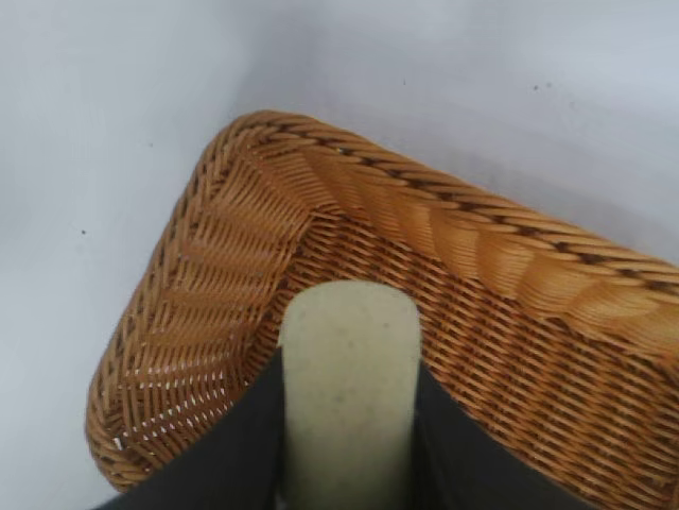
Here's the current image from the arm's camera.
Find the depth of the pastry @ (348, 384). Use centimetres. 9.0 centimetres.
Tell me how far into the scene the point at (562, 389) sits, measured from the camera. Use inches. 10.6 inches.
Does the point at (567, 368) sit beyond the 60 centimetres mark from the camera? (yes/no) No.
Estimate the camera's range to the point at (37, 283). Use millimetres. 371 millimetres.
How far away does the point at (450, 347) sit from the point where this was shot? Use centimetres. 28.6 centimetres.
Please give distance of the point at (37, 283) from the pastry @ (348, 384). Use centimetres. 34.9 centimetres.
